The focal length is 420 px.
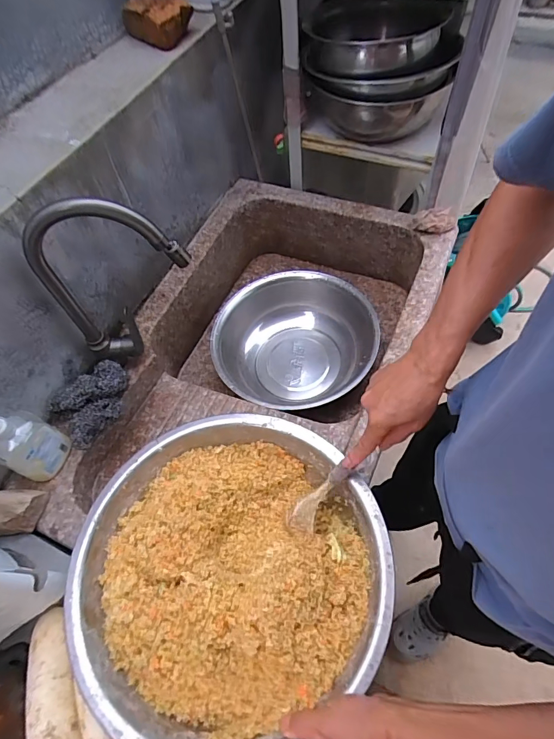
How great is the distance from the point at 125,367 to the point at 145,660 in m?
0.458

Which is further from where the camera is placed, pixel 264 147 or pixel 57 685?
pixel 264 147

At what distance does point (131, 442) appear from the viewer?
0.770m

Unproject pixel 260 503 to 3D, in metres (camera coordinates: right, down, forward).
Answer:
(-0.024, 0.195, 0.605)

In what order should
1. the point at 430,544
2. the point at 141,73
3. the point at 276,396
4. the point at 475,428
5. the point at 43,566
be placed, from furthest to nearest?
the point at 430,544
the point at 276,396
the point at 141,73
the point at 43,566
the point at 475,428

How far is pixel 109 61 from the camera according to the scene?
28.34 inches

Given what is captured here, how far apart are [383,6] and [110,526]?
1138 millimetres

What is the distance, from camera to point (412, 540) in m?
1.188

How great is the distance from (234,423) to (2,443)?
0.335 metres

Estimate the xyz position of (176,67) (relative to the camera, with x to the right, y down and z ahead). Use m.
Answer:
(-0.169, -0.507, 0.713)

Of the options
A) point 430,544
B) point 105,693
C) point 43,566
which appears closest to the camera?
point 105,693

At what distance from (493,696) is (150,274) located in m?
1.257

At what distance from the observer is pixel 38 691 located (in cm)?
48.3

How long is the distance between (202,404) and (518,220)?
0.578 meters

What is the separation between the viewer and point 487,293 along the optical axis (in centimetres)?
40.0

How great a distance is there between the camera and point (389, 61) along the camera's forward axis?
77.4cm

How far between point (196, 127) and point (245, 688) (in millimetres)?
928

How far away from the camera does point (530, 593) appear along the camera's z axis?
1.109 ft

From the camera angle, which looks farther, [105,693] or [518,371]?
[105,693]

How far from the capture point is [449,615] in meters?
1.022

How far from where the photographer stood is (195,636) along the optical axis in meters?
0.481

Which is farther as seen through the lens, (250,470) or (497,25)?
(497,25)

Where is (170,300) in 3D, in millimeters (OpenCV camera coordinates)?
(-215, -139, 852)
